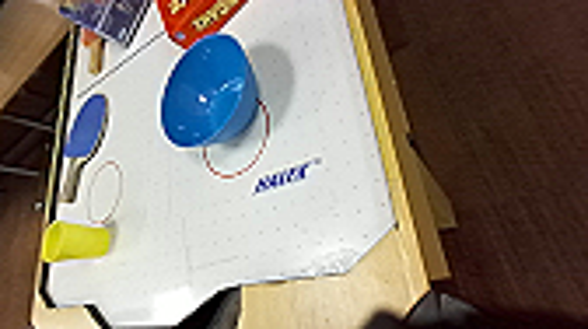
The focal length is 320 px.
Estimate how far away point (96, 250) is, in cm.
54.6
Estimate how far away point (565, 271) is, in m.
0.801
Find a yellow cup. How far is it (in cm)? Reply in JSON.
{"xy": [75, 239], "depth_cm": 51.8}
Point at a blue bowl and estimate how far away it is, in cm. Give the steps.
Pixel: (208, 92)
Opposite edges: (210, 36), (210, 141)
Span in pixels = 141 - 36 = 105 px
Physical span ≈ 14.1 cm
Depth = focal length * physical span / span in pixels = 320 * 14.1 / 105 = 43.0 cm
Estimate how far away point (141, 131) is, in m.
0.577
